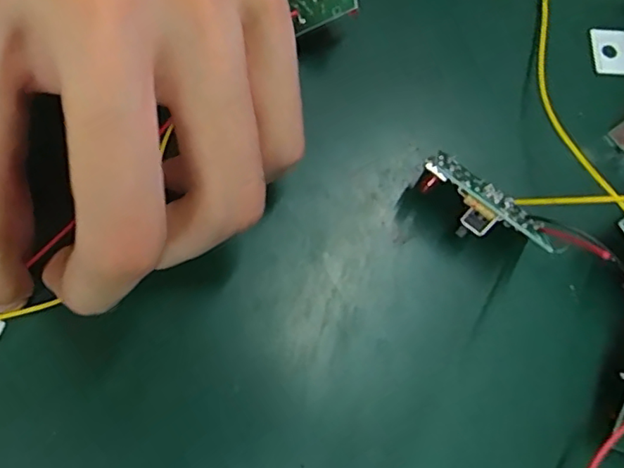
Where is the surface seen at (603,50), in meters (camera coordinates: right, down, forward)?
(0.093, -0.061, 0.194)

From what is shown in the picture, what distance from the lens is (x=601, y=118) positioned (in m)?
0.188

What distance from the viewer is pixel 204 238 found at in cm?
12.5

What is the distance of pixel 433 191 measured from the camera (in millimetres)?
167

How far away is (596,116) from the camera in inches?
7.43

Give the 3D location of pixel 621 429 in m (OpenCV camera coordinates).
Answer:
(0.073, 0.047, 0.149)

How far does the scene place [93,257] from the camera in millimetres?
102

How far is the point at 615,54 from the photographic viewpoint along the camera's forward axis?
0.634 ft

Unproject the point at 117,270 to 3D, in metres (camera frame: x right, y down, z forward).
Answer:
(-0.038, 0.007, 0.104)

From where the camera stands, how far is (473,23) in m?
0.191

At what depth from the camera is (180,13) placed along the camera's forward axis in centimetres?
11.0

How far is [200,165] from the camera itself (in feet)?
0.390
